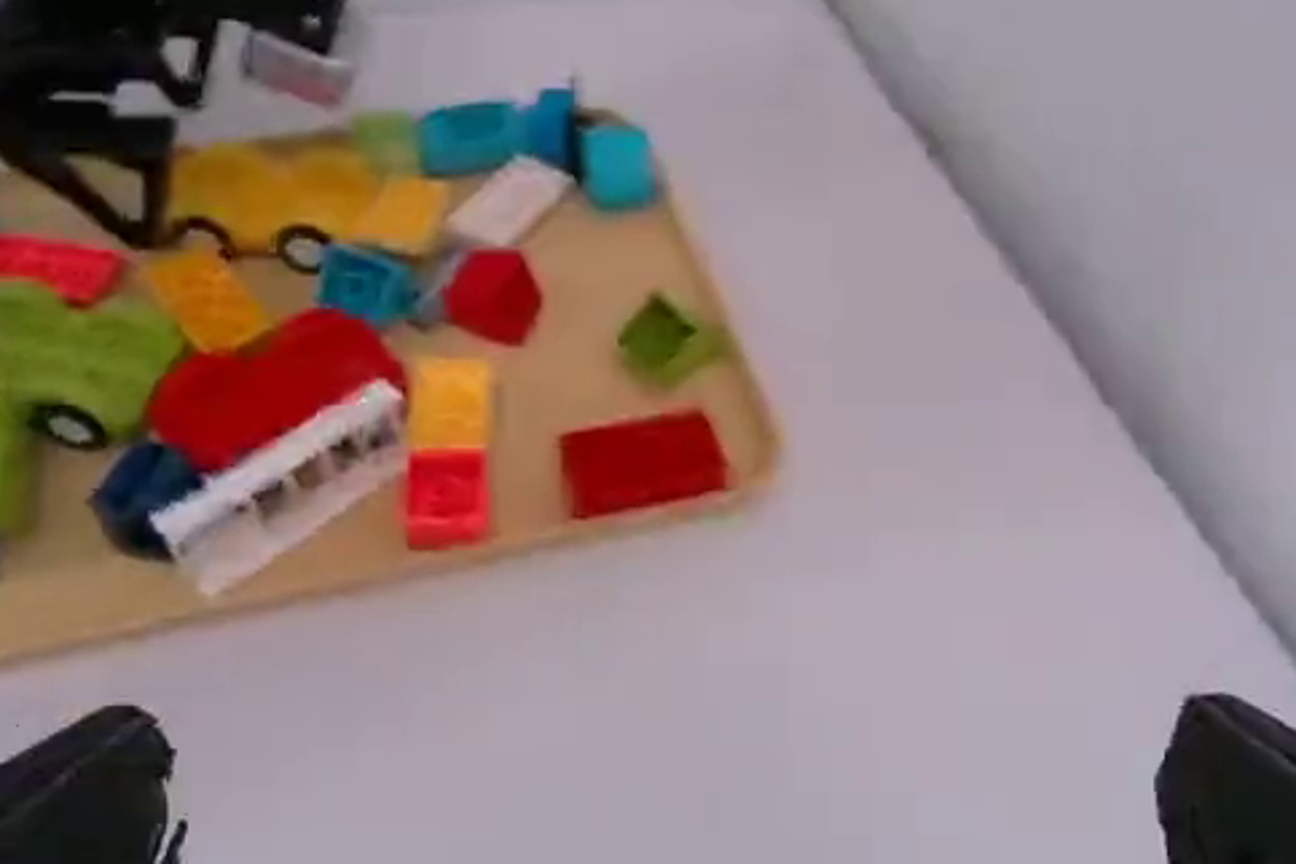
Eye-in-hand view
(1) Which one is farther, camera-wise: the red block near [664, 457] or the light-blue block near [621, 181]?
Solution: the light-blue block
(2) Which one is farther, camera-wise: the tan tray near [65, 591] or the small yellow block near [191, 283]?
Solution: the small yellow block
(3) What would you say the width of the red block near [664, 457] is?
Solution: roughly 3.5 cm
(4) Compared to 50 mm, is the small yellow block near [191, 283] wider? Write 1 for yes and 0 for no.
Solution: 0
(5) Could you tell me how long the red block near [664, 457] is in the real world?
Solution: roughly 6.3 cm
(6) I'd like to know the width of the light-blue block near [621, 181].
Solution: roughly 3.7 cm
